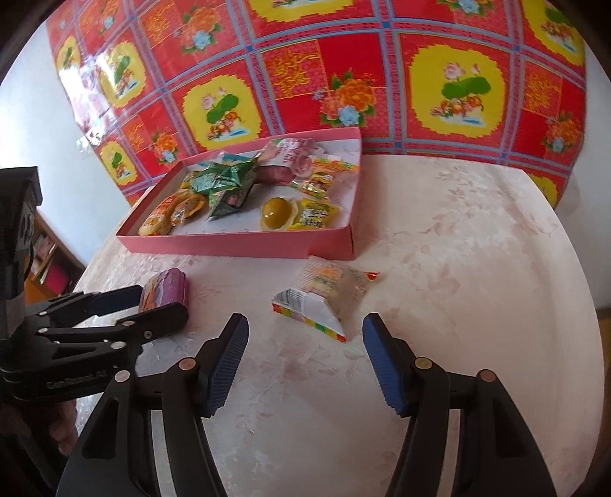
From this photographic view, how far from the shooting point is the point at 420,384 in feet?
0.21

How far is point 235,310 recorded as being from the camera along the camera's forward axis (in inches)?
6.22

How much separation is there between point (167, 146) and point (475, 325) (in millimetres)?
447

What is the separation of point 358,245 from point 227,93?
0.811ft

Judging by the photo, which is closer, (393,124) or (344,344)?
(344,344)

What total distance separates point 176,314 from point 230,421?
0.08 meters

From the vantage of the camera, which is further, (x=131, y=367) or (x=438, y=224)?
(x=438, y=224)

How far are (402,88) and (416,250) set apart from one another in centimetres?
17.8

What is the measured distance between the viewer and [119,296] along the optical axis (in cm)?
15.2

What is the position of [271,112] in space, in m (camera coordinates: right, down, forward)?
(-0.043, -0.177, 0.247)

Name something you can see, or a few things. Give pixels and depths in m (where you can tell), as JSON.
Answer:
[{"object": "pink tray", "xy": [237, 247], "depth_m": 0.177}, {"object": "clear candy packet", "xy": [325, 294]}]

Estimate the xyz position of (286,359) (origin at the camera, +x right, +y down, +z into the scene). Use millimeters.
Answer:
(-12, 61, 128)

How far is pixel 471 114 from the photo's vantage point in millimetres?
178

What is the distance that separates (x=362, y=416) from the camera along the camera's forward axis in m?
0.10

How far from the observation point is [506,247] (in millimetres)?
131

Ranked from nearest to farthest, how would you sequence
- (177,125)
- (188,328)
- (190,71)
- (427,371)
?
(427,371) → (188,328) → (190,71) → (177,125)

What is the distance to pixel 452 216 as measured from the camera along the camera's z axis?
16.5 cm

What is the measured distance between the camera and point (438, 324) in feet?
0.39
